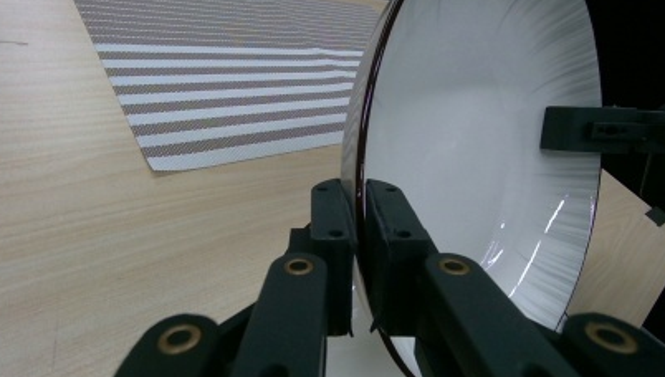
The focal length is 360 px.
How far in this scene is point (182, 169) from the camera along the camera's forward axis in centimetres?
23.1

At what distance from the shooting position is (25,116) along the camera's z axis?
214 mm

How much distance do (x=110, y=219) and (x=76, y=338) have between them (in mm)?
63

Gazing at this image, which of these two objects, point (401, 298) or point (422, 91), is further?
point (422, 91)

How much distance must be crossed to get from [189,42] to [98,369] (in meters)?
0.287

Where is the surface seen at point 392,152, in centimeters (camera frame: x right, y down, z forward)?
(2.5, -1.5, 15.2)

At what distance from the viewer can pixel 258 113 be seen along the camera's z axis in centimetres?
30.0

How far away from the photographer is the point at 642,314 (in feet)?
1.019

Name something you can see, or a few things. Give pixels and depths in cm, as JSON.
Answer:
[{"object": "plate", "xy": [478, 146], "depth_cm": 18.4}]

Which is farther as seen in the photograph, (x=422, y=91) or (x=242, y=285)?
(x=242, y=285)

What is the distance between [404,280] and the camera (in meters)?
0.078

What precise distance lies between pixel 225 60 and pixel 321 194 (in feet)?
0.921

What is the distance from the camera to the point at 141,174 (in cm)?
21.7

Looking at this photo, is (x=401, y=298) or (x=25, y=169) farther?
(x=25, y=169)

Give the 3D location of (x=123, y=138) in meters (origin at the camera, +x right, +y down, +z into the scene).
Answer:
(-0.136, -0.033, 0.230)

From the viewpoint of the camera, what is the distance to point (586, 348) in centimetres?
5.5

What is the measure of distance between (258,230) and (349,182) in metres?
0.132

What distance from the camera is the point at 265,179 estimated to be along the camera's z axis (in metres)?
0.253
